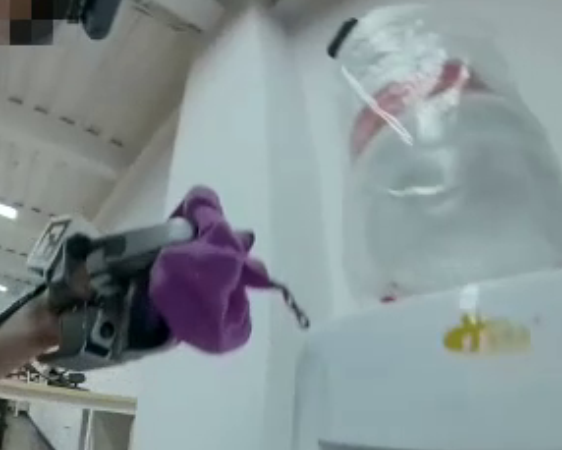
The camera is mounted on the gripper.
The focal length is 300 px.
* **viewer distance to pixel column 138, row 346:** 0.22 meters.
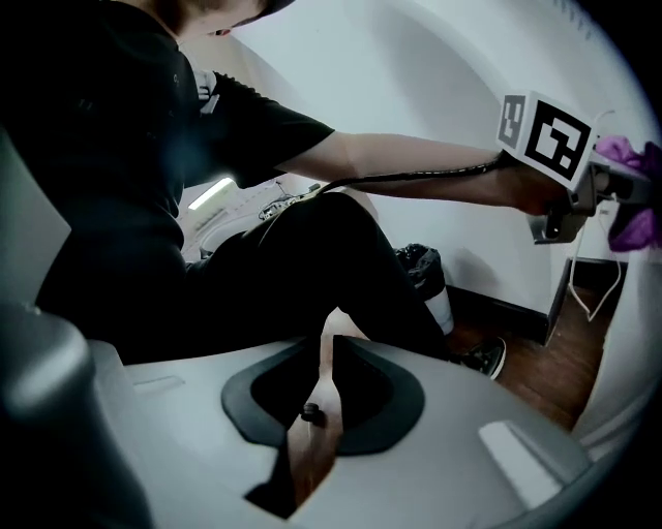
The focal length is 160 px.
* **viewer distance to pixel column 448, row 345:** 0.40 meters.
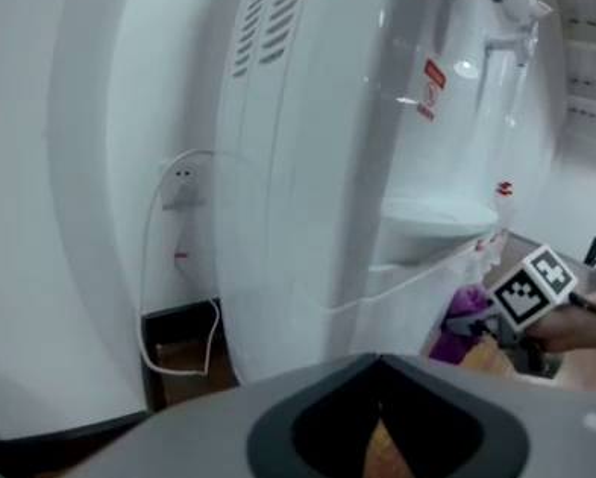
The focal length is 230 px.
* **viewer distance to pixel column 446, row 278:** 0.24 meters.
